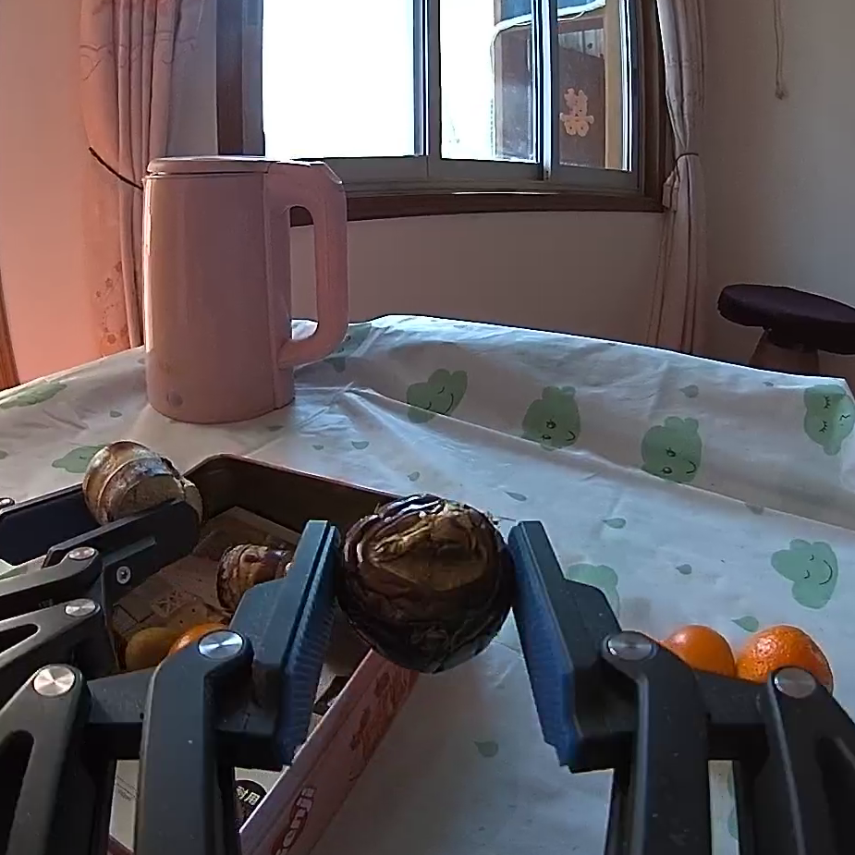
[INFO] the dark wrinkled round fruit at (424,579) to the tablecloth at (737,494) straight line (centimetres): 31.3
